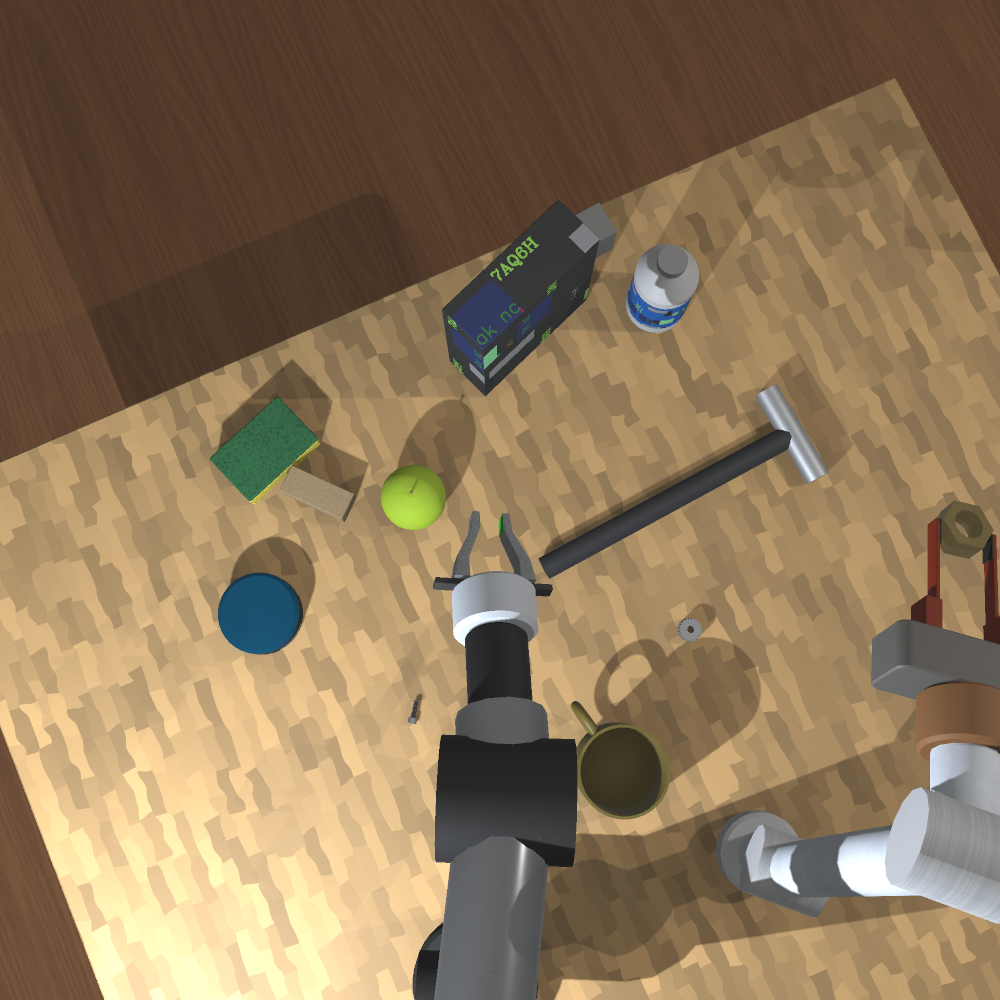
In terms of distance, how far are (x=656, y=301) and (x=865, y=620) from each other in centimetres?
40.7

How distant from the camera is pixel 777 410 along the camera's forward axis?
1331 mm

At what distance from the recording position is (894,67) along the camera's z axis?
2303mm

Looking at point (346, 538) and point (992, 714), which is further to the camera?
point (346, 538)

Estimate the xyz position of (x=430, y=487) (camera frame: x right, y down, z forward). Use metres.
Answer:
(-0.072, -0.013, 1.285)

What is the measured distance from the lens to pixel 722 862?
1254mm

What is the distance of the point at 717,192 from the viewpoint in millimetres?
1395

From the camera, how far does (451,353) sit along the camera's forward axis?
132.0 cm

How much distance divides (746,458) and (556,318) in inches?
9.94

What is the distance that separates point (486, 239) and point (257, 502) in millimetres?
1058

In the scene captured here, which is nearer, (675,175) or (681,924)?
(681,924)

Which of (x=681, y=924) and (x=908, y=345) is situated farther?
(x=908, y=345)

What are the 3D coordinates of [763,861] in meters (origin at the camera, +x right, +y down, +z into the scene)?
(0.237, 0.325, 1.114)

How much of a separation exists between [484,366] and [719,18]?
1.396m

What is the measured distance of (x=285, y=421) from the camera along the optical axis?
132.5cm

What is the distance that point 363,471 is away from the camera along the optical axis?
53.04 inches

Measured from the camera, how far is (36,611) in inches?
52.14
